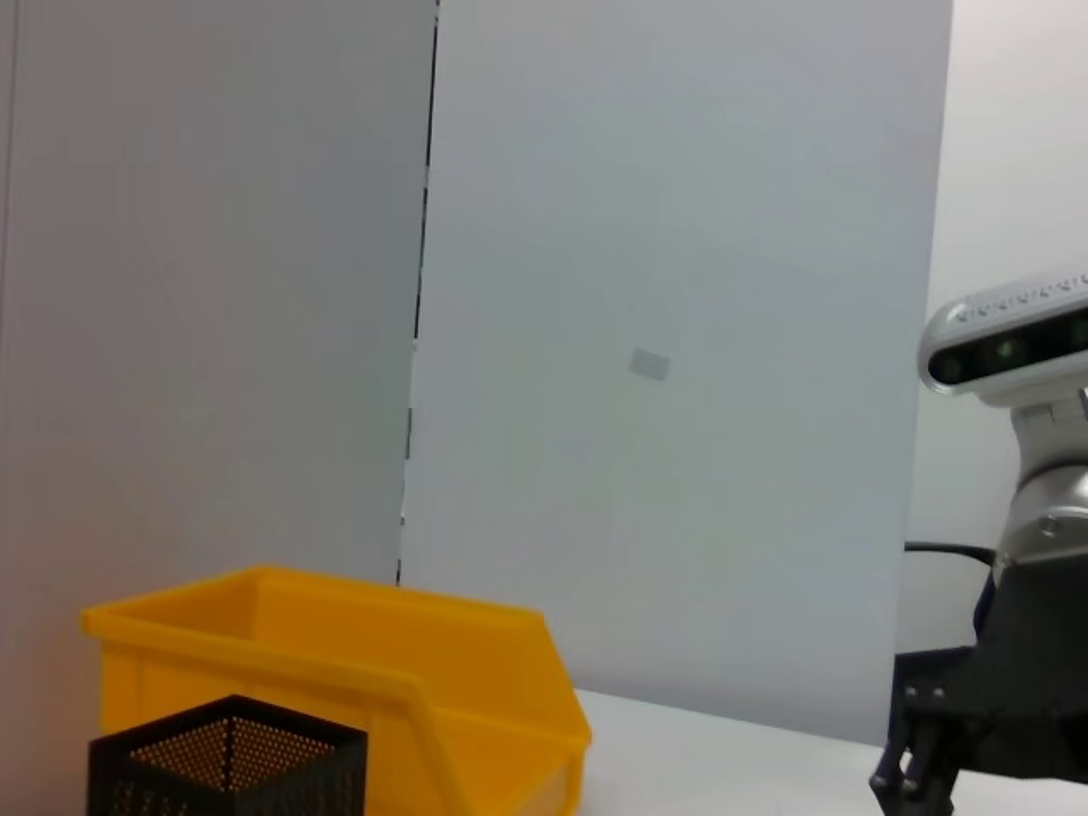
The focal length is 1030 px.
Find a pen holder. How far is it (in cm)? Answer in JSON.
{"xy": [228, 764], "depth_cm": 42.5}
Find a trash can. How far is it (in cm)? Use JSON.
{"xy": [340, 663], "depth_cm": 44.4}
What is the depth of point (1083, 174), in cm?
230.6
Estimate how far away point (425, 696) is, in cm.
42.7
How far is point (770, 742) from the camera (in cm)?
73.5
